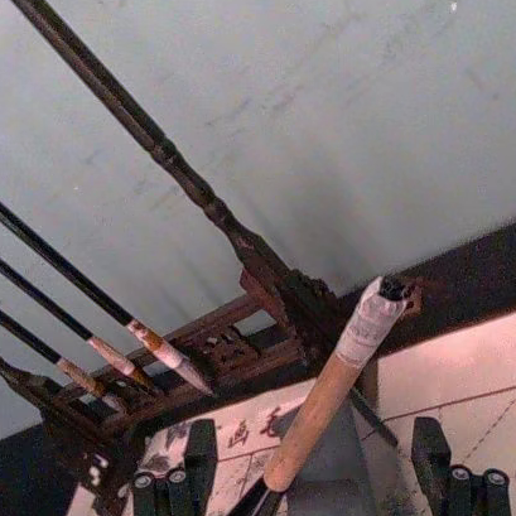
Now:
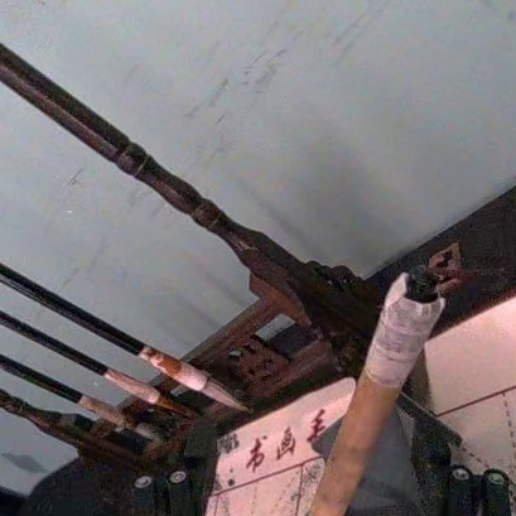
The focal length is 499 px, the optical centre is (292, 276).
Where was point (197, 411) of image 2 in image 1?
[163, 391]
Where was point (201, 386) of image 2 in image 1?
[175, 365]
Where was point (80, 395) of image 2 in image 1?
[58, 357]
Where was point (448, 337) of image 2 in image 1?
[400, 357]
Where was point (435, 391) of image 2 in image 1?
[382, 401]
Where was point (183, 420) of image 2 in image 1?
[149, 397]
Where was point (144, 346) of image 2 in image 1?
[132, 319]
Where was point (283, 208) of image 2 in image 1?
[273, 222]
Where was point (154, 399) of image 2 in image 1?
[129, 371]
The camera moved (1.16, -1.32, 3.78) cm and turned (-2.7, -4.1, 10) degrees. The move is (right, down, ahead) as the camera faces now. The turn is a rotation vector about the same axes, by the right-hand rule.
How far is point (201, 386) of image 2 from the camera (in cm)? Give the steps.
Match in image 1: (175, 365)
Lens distortion: small
Without the rotation = (175, 365) rotated by (2.7, 4.1, -10) degrees = (227, 355)
Parallax in y = 355 − 386 = -31 px
Pixels from centre = 355 − 276 = 79 px
Depth = (focal length × move down − pixels from centre × move ahead) / parallax = (499 × (-1.32) − 79 × 3.78) / (-31) = (-658.68 − 298.62) / (-31) = -957.3 / (-31) = 30.9 cm
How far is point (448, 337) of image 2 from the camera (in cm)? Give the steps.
Match in image 1: (400, 357)
Lens distortion: small
Without the rotation = (400, 357) rotated by (2.7, 4.1, -10) degrees = (448, 311)
Parallax in y = 311 − 337 = -26 px
Pixels from centre = 311 − 276 = 35 px
Depth = (focal length × move down − pixels from centre × move ahead) / parallax = (499 × (-1.32) − 35 × 3.78) / (-26) = (-658.68 − 132.3) / (-26) = -790.98 / (-26) = 30.4 cm
